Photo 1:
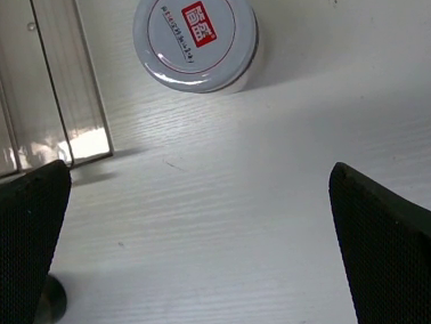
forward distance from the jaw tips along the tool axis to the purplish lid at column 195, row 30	90mm
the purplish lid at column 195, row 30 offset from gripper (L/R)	Left: 4mm
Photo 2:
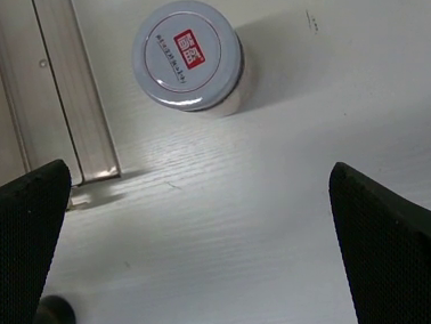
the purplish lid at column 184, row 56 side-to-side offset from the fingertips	Left: 11mm
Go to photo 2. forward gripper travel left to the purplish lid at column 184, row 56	102mm
